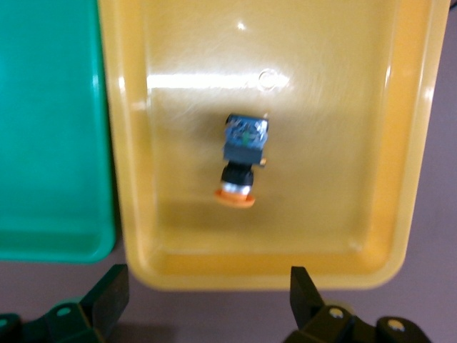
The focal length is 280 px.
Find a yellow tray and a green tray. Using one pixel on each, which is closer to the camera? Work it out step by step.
Yellow tray: pixel (340, 73), depth ≈ 24.5 cm
Green tray: pixel (56, 194), depth ≈ 27.5 cm
Compare the depths: 24.5 < 27.5
Closer: yellow tray
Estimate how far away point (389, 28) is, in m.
0.235
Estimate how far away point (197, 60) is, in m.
0.243
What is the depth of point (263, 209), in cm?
27.7
